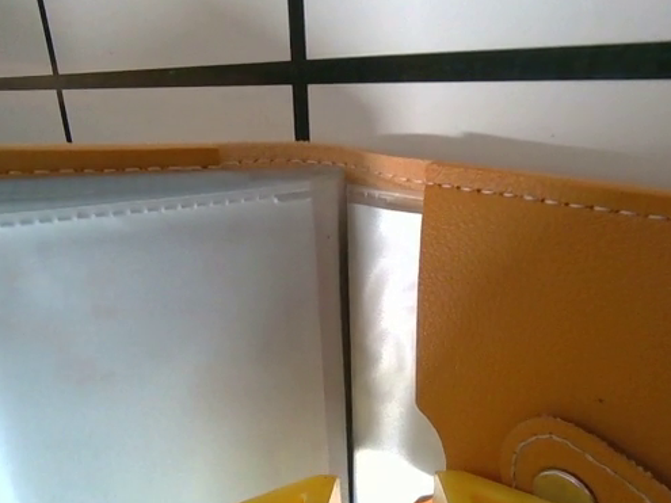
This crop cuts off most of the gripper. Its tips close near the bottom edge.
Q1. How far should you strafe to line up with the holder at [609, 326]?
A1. The horizontal offset in the image from the tool tip to the holder at [609, 326] is 2.7 cm right.

